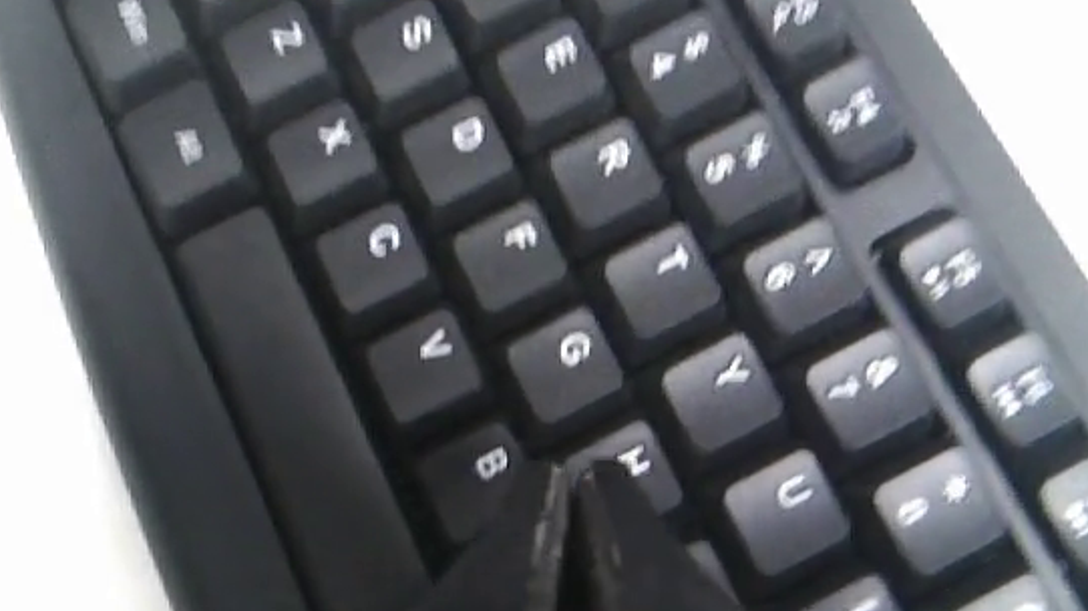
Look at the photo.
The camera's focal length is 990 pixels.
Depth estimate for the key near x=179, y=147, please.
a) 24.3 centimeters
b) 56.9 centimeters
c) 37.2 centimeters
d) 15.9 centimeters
d) 15.9 centimeters
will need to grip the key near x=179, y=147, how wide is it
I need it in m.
0.017 meters
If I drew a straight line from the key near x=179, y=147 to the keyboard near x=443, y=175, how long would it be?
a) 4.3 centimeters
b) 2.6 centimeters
a) 4.3 centimeters
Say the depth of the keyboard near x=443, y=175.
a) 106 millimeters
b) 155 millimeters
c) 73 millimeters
b) 155 millimeters
